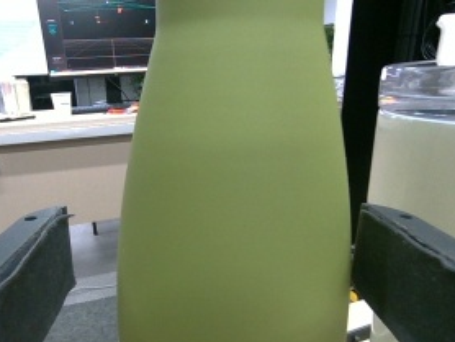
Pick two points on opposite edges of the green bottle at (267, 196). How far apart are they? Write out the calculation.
Actual span ≈ 5.2 cm
Edge pixels: (125, 196), (347, 196)
Apparent span = 347 - 125 = 222 px
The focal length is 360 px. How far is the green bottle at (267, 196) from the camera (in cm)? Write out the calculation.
Distance = focal length × actual span / apparent span = 360 × 5.2 / 222 = 8.4 cm
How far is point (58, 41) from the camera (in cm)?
153.5
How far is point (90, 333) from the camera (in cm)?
133.2
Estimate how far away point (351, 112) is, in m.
1.325
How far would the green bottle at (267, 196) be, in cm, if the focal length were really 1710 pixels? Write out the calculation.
Distance = focal length × actual span / apparent span = 1710 × 5.2 / 222 = 40.1 cm
